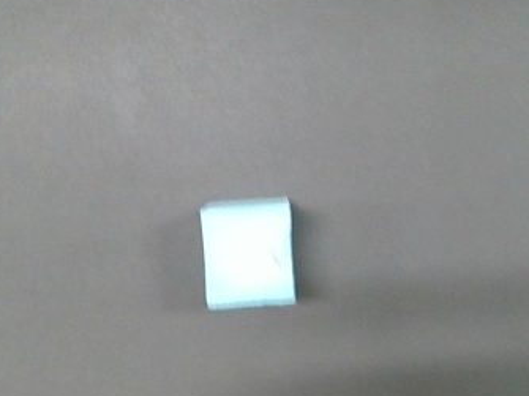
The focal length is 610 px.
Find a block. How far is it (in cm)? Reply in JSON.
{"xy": [247, 253], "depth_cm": 41.0}
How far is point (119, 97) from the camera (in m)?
0.422
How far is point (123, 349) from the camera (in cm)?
45.4
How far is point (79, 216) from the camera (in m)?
0.437
